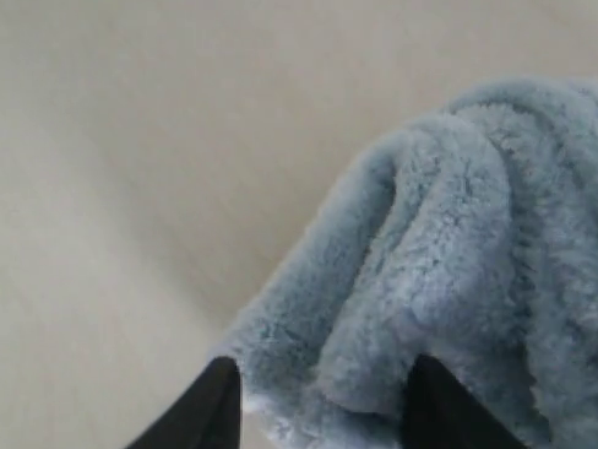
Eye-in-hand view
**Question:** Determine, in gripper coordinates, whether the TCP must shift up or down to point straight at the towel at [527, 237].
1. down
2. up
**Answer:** 2. up

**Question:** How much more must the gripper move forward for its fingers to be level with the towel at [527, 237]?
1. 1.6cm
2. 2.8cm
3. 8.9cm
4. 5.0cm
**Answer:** 1. 1.6cm

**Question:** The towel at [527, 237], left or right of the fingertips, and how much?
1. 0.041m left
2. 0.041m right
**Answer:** 2. 0.041m right

